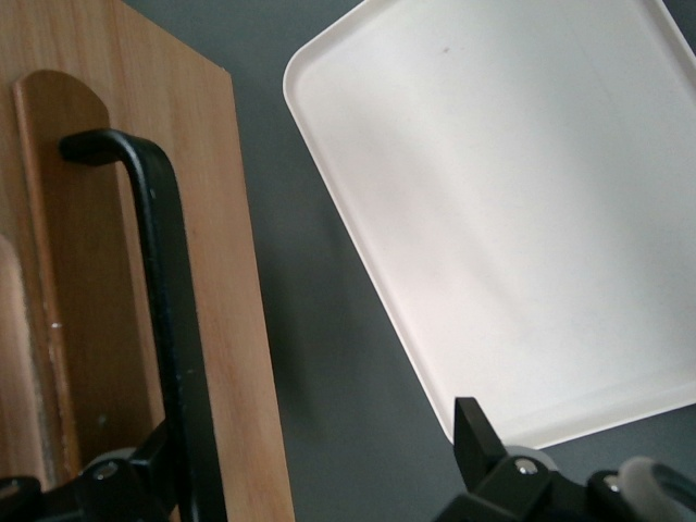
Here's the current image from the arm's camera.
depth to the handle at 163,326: 115 millimeters.
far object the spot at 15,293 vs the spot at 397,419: The spot at 397,419.
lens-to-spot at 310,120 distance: 376 millimeters.
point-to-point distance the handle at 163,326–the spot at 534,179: 293 millimeters.
